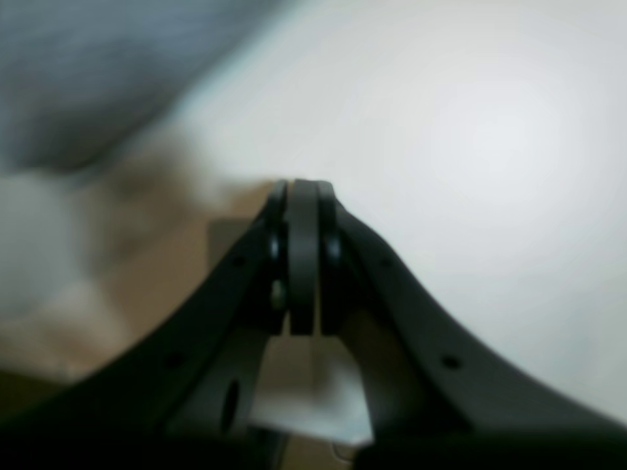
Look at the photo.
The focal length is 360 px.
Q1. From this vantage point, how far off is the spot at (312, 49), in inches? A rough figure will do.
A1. The camera is separated from the spot at (312, 49) by 4 inches.

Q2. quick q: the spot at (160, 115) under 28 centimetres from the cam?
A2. yes

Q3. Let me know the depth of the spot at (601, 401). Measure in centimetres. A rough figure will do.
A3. From the viewpoint of this photo, the spot at (601, 401) is 12 centimetres away.

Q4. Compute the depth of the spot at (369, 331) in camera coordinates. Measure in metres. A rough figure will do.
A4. The camera sees the spot at (369, 331) at a depth of 0.08 metres.

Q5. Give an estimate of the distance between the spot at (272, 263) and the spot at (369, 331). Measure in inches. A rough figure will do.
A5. The real-world distance between the spot at (272, 263) and the spot at (369, 331) is approximately 1 inch.

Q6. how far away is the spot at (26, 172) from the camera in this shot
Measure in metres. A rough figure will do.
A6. In this image, the depth of the spot at (26, 172) is roughly 0.12 metres.

